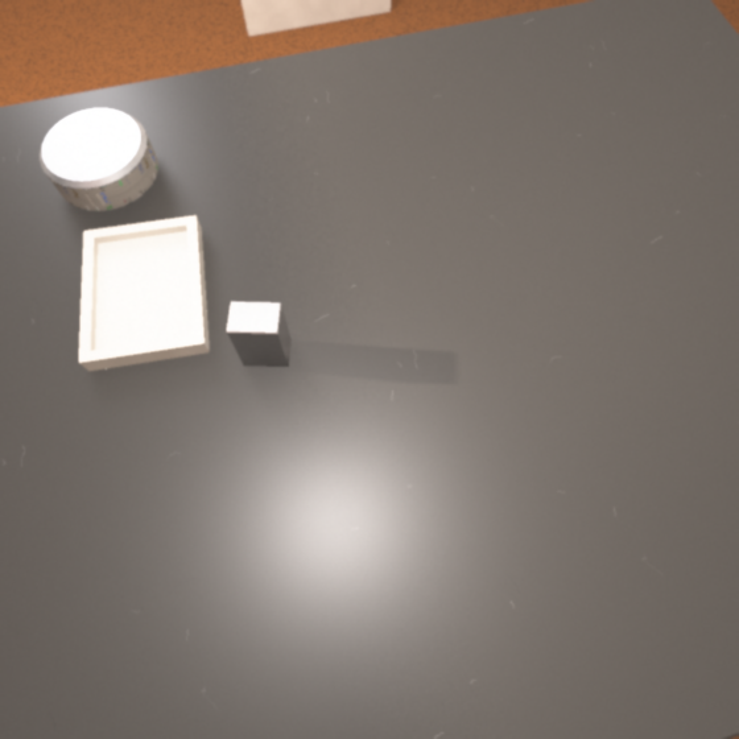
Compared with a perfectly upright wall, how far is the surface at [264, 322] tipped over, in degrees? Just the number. 90
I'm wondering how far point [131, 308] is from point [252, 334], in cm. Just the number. 12
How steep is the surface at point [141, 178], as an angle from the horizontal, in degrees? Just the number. 90
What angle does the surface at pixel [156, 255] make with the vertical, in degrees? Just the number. 90
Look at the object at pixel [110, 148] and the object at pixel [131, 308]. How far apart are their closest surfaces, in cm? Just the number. 3
